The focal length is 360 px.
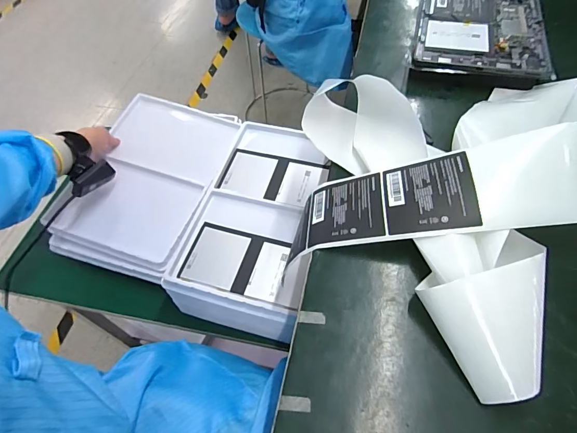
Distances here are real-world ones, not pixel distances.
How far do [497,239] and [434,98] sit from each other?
25.0 centimetres

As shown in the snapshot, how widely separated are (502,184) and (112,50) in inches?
88.28

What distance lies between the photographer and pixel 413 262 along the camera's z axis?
13.17 inches

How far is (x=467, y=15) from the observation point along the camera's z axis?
1.802 feet

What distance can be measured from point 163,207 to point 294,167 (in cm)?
23.3

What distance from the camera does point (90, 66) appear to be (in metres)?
1.954

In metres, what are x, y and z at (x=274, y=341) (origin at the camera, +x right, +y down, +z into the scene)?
(-0.020, 0.184, 0.535)

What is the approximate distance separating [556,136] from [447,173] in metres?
0.094

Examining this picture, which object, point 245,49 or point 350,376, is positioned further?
point 245,49

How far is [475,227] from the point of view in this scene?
317 mm

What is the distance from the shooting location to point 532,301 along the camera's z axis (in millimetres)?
278

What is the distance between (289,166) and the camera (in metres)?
0.592

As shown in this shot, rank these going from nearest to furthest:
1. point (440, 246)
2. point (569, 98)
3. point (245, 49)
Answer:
point (440, 246) < point (569, 98) < point (245, 49)

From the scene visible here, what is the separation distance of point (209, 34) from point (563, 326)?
6.913ft

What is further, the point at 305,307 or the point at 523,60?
the point at 523,60

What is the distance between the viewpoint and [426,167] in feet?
1.163

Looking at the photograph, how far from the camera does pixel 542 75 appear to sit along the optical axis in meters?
0.457

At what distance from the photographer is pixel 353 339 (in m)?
0.306

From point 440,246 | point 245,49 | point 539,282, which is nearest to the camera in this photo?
point 539,282

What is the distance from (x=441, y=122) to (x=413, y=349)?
292 mm

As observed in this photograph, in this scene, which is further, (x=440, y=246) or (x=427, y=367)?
(x=440, y=246)

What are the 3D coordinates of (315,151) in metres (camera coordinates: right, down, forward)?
(0.044, -0.106, 0.599)

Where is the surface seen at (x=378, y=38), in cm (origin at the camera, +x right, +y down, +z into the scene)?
(14.5, -28.7, 58.7)
